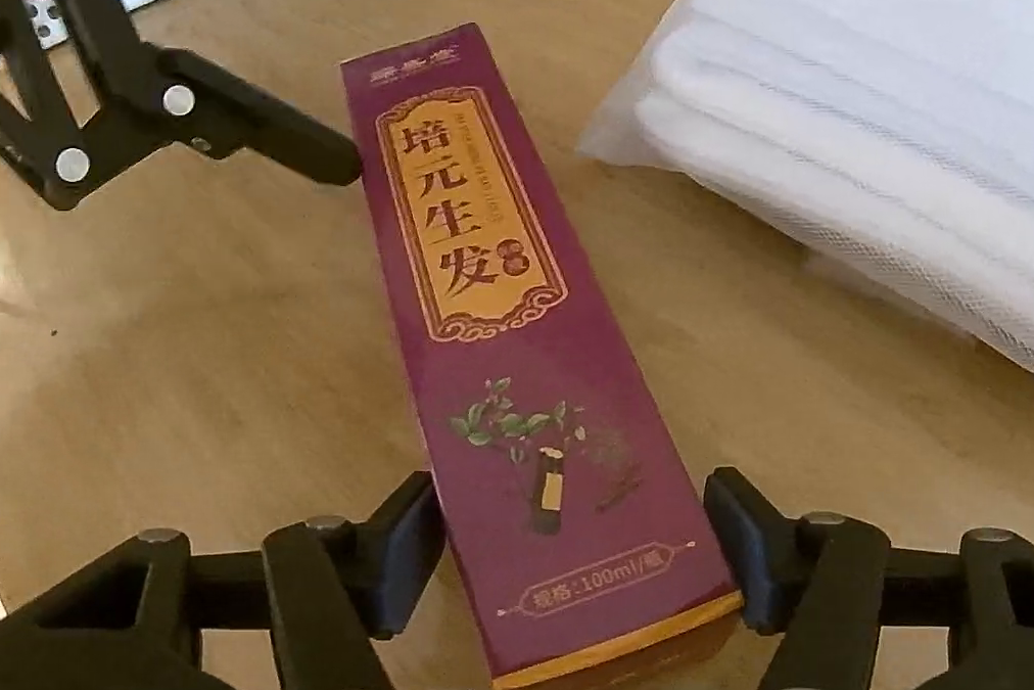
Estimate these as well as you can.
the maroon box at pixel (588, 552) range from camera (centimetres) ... 11.1
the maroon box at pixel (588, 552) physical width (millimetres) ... 37
